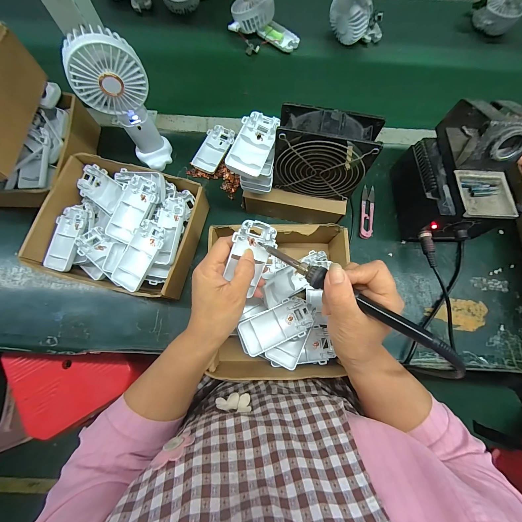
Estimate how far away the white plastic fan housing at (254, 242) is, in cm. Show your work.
Opposite edges: (275, 229), (246, 297)
Physical span ≈ 8.6 cm
Span in the image = √((275 − 246)² + (297 − 229)²) = 74 px
Focal length ≈ 240 px
Depth = focal length × physical span / span in the image = 240 × 8.6 / 74 = 27.9 cm
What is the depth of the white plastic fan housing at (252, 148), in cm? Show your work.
Opposite edges: (265, 115), (239, 175)
Physical span ≈ 8.4 cm
Span in the image = √((265 − 239)² + (175 − 115)²) = 65 px
Depth = focal length × physical span / span in the image = 240 × 8.4 / 65 = 31.0 cm
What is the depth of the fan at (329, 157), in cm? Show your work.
Opposite edges: (277, 133), (382, 148)
Physical span ≈ 14.3 cm
Span in the image = √((382 − 277)² + (148 − 133)²) = 106 px
Depth = focal length × physical span / span in the image = 240 × 14.3 / 106 = 32.4 cm
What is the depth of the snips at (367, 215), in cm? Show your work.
Opposite edges: (368, 188), (365, 239)
Physical span ≈ 9.2 cm
Span in the image = √((368 − 365)² + (239 − 188)²) = 51 px
Depth = focal length × physical span / span in the image = 240 × 9.2 / 51 = 43.3 cm
